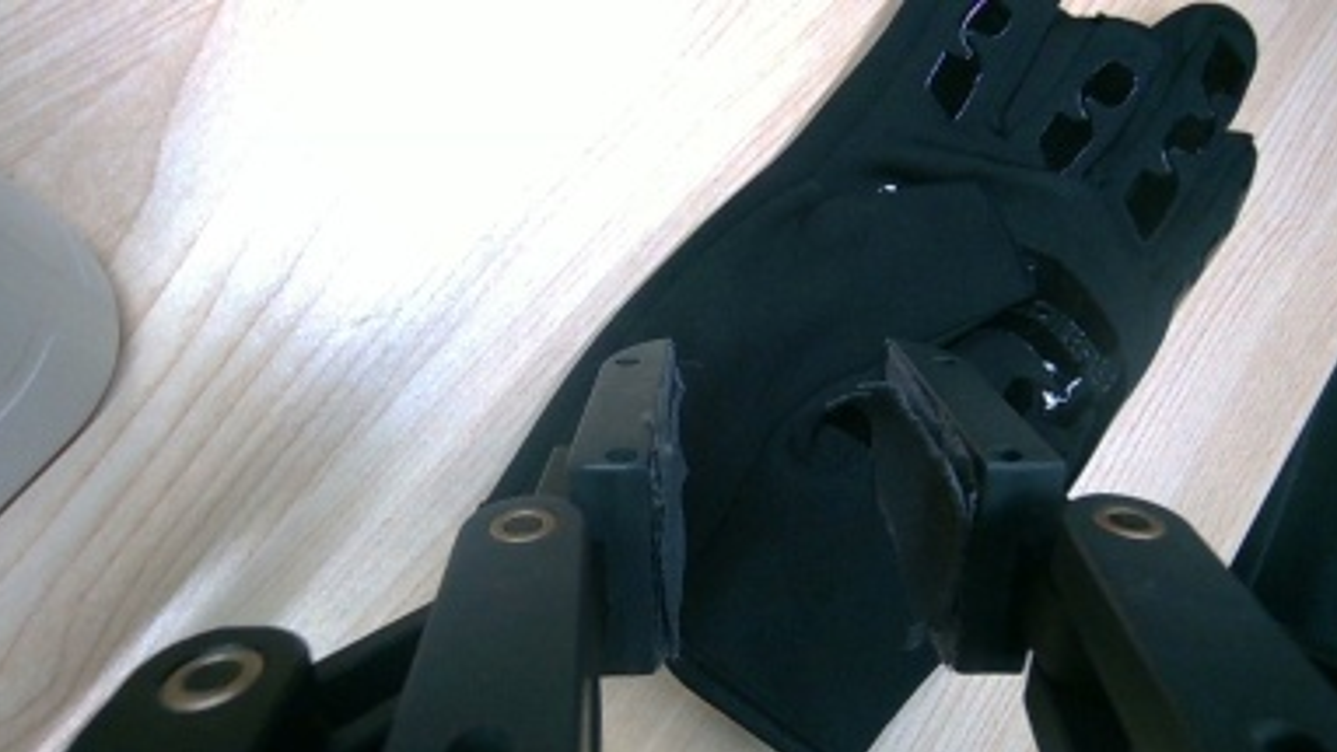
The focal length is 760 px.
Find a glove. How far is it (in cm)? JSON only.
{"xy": [988, 215], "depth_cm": 16.9}
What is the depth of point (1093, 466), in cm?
18.0
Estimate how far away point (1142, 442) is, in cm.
18.4
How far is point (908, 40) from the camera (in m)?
0.18
